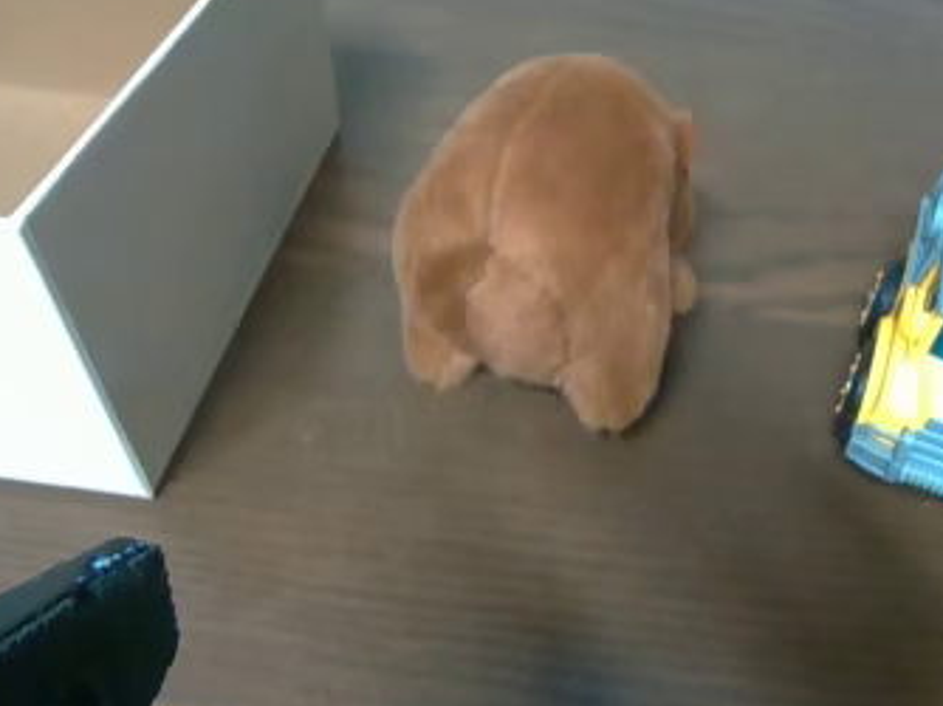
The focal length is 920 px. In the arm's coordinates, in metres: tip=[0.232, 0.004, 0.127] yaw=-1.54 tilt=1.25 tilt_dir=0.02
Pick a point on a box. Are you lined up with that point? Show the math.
Box: at (21, 108)
Where the gripper would land if it went straight down: below the image
Error right in the image ≈ -0.233 m
Error up in the image ≈ 0.273 m
Image right, in the arm's axes = (cos(yaw), sin(yaw)) = (cos(-1.54), sin(-1.54)) = (0.031, -1.000)
Image up, in the arm's axes = (-sin(yaw), cos(yaw)) = (1.000, 0.031)
Move = error right × image right + error up × image up = -0.233 × (0.031, -1.000) + 0.273 × (1.000, 0.031) = (0.266, 0.241) m
Goal = tip + move = (0.232, 0.004) + (0.266, 0.241) = (0.498, 0.245) m
Length of the move = √(0.266² + 0.241²) = 0.359 m
Lined up (within 0.02 m)? 0.359 ≥ 0.02, so no
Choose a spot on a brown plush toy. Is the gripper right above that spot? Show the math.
Brown plush toy: at (549, 207)
Where the gripper would land if it went straight down: below the image
Error right in the image ≈ -0.011 m
Error up in the image ≈ 0.147 m
Image right, in the arm's axes = (cos(yaw), sin(yaw)) = (cos(-1.54), sin(-1.54)) = (0.031, -1.000)
Image up, in the arm's axes = (-sin(yaw), cos(yaw)) = (1.000, 0.031)
Move = error right × image right + error up × image up = -0.011 × (0.031, -1.000) + 0.147 × (1.000, 0.031) = (0.147, 0.016) m
Goal = tip + move = (0.232, 0.004) + (0.147, 0.016) = (0.379, 0.020) m
Length of the move = √(0.147² + 0.016²) = 0.148 m
Lined up (within 0.02 m)? 0.148 ≥ 0.02, so no
